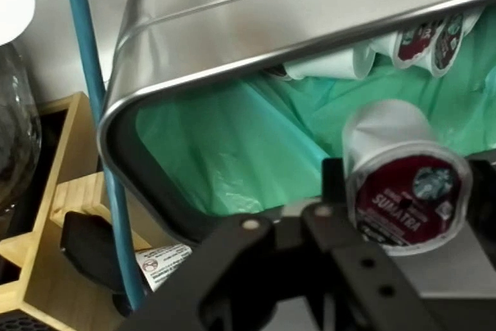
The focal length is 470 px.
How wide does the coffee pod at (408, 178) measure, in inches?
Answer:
1.6 in
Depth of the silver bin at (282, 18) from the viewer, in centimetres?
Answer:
18.5 cm
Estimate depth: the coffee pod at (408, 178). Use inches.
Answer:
5.8 in
